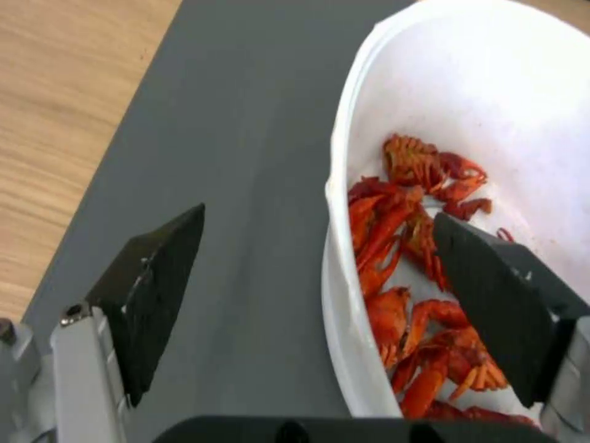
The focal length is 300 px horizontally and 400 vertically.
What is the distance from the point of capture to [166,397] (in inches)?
6.43

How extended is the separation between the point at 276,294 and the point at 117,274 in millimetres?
123

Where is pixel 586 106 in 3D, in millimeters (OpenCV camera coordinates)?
(190, -57, 191)

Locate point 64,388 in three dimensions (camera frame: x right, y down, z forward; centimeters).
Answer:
(-4.7, 2.6, 6.0)

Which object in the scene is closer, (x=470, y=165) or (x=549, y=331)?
(x=549, y=331)

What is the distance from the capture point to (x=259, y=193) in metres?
0.219

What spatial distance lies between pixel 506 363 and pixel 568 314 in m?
0.022

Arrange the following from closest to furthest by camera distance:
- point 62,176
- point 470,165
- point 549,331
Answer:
point 549,331 → point 62,176 → point 470,165

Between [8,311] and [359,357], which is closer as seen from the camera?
[359,357]

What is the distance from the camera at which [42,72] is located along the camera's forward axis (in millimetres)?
214

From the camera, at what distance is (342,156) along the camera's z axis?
122mm

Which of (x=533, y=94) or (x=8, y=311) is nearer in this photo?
(x=8, y=311)

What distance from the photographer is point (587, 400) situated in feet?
0.230

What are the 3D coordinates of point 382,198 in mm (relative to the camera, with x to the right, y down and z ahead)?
(61, -12, 203)

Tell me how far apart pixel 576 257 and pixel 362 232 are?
0.150 m

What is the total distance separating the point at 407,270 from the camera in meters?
0.205

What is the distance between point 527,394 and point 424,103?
168 millimetres

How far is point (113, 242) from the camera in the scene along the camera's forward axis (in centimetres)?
18.4

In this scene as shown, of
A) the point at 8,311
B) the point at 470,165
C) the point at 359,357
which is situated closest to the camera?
the point at 359,357

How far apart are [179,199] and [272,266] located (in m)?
0.073

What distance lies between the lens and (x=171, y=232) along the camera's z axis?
0.101 meters

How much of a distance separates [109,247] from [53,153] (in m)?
0.066

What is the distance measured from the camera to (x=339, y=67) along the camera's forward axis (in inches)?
10.93
